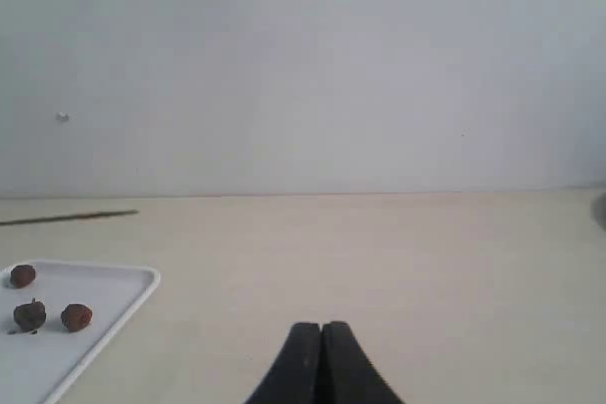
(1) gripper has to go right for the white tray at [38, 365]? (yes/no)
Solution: no
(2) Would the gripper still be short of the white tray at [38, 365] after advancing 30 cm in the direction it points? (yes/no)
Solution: no
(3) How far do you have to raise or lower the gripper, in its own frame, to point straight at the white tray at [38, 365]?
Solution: 18.7 cm down
